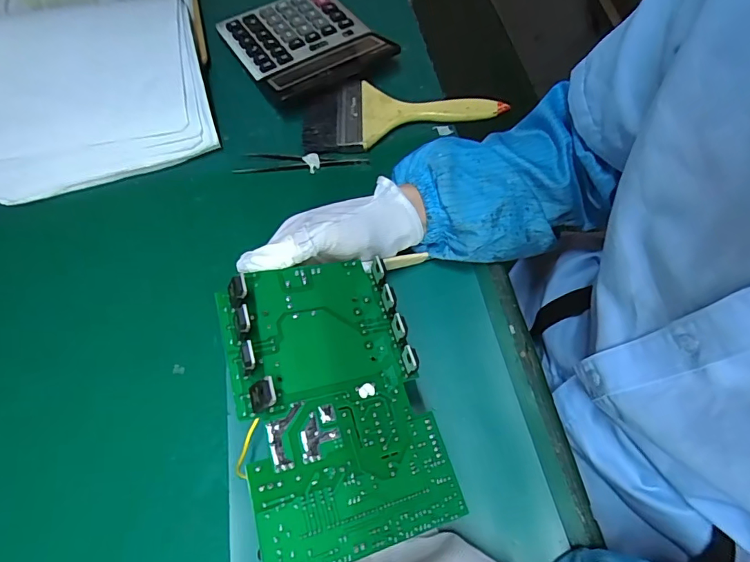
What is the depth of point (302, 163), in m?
0.45
